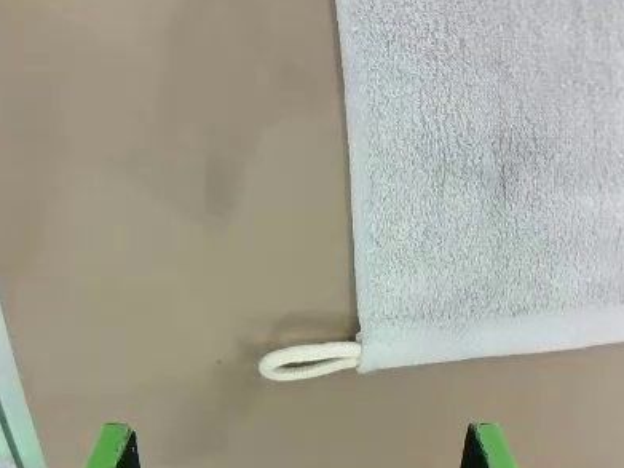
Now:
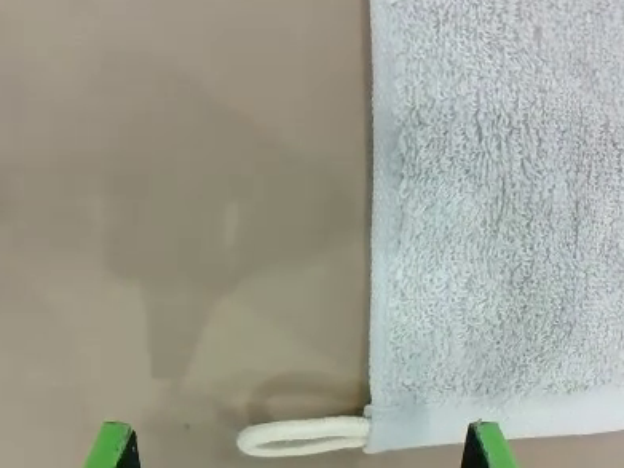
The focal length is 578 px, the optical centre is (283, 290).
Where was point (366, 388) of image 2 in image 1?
[355, 318]
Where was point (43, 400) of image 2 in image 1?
[102, 348]
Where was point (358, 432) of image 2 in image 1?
[352, 353]
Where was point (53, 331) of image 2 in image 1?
[112, 289]
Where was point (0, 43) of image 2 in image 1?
[68, 70]
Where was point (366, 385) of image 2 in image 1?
[355, 316]
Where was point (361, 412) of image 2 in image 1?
[353, 338]
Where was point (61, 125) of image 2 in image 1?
[118, 129]
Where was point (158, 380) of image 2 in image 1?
[196, 322]
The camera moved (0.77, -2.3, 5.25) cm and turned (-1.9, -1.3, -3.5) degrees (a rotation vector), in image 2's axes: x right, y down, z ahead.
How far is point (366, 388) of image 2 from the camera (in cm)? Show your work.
Same point in image 1: (355, 318)
Lens distortion: small
Corrected for the turn = (355, 318) rotated by (1.9, 1.3, 3.5) degrees = (367, 304)
Parallax in y = 304 - 388 = -84 px
Pixels from centre = 304 - 290 = 14 px
Depth = (focal length * move down - pixels from centre * move ahead) / parallax = (578 * (-2.3) - 14 * 5.25) / (-84) = (-1329.4 - 73.5) / (-84) = -1402.9 / (-84) = 16.7 cm
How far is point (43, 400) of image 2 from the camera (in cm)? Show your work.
Same point in image 1: (102, 348)
Lens distortion: too large to triangulate
Estimated depth: about 16.7 cm
